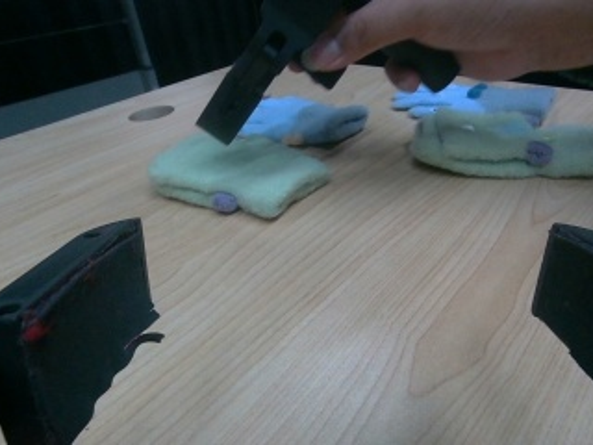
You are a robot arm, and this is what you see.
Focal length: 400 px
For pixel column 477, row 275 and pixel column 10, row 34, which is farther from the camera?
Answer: pixel column 10, row 34
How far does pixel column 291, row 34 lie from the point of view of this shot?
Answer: ~0.195 m
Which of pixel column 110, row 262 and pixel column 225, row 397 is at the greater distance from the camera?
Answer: pixel column 225, row 397
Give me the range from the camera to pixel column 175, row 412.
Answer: ~0.144 m
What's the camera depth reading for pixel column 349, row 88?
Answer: ~0.446 m
